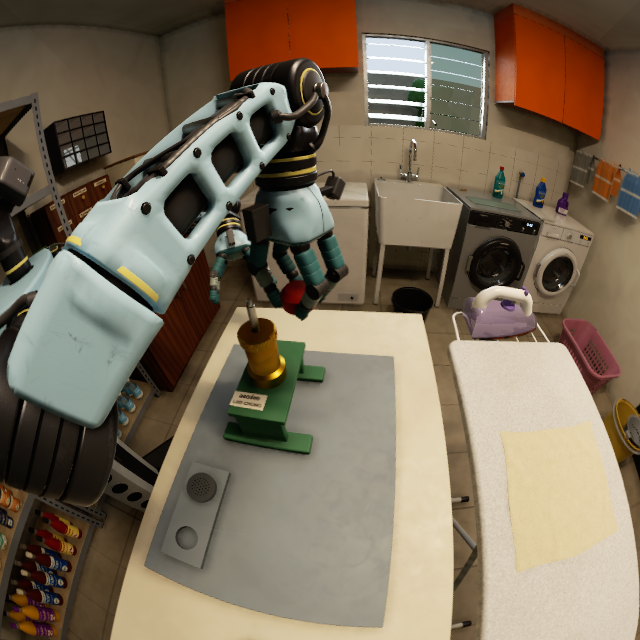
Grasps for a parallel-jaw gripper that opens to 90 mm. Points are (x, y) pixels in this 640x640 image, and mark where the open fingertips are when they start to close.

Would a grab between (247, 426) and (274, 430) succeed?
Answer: No

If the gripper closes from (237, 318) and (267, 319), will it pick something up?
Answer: Yes

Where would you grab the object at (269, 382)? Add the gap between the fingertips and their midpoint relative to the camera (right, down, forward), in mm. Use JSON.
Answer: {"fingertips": [[242, 321], [264, 315]], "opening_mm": 33, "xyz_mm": [-95, -2, 390]}

